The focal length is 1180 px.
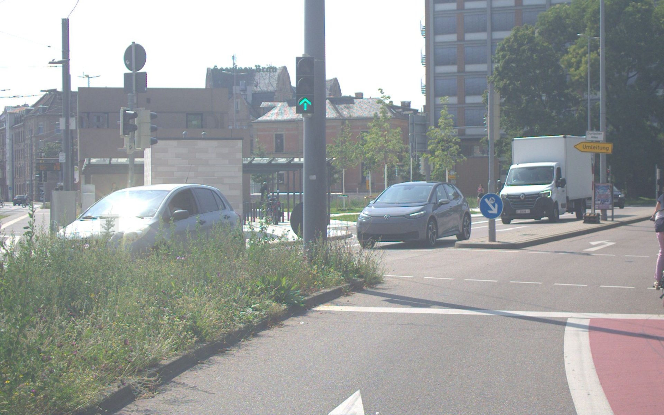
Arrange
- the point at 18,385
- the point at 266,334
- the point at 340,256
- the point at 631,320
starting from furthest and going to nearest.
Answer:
the point at 340,256 → the point at 631,320 → the point at 266,334 → the point at 18,385

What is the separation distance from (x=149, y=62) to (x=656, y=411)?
61.1 ft

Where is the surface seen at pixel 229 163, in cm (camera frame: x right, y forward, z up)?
(-300, 3528, 118)

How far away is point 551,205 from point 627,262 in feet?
66.7

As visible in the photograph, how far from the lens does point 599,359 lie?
34.3ft

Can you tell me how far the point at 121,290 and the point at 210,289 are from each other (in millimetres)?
2391

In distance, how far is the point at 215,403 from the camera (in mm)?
8082

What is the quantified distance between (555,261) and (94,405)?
16507mm

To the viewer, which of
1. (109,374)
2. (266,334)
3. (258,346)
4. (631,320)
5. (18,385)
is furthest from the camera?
(631,320)

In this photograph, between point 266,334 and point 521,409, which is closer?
point 521,409

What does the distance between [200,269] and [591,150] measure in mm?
26703

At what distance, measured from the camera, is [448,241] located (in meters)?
28.0

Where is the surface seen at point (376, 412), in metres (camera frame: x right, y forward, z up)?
(0.31, 7.93, -1.39)

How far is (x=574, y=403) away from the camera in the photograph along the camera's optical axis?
837cm

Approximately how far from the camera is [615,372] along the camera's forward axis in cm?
965

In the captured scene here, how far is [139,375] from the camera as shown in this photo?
8.41 m

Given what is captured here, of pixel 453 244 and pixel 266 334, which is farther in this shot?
pixel 453 244

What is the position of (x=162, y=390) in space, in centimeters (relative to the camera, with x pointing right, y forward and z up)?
(-116, 820, -129)

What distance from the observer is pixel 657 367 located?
998 cm

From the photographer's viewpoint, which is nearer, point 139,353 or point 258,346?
point 139,353

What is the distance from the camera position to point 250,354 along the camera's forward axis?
33.7 ft

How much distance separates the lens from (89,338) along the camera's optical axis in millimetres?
8601

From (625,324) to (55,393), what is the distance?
785 cm
